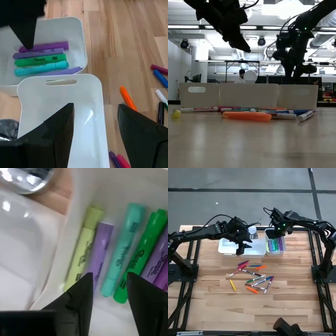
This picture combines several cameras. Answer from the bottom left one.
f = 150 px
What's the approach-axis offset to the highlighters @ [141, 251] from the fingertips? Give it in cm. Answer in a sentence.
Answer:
The remaining forward travel before the fingers are even with the highlighters @ [141, 251] is 6.2 cm.
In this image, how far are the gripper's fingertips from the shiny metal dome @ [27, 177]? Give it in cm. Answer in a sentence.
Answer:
Measured at the fingertips, my distance to the shiny metal dome @ [27, 177] is 16.4 cm.
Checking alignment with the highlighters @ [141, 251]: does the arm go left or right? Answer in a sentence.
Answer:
The highlighters @ [141, 251] lies to the gripper's right.
